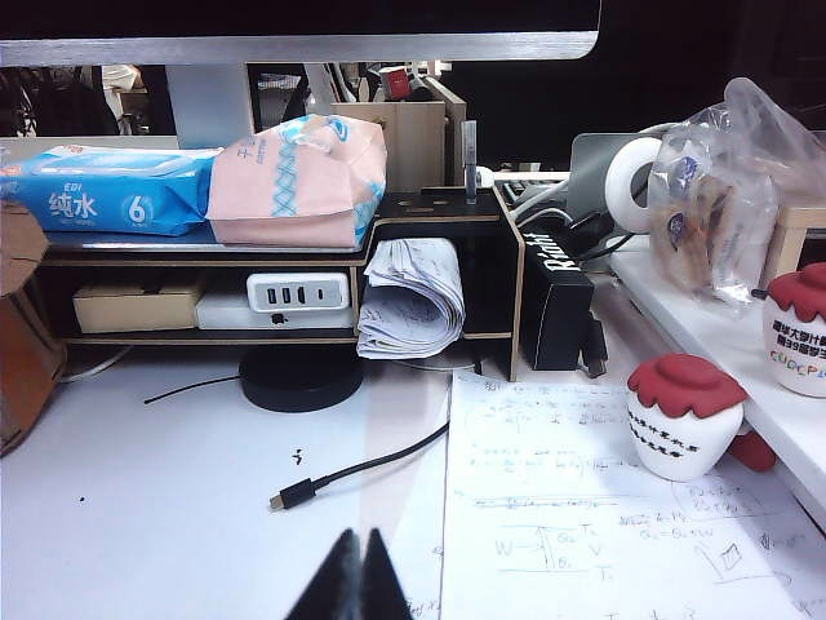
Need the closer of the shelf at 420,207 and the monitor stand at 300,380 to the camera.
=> Should be the monitor stand.
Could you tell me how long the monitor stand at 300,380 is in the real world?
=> around 9.4 centimetres
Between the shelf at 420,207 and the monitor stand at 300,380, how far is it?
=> Looks like 20.5 centimetres.
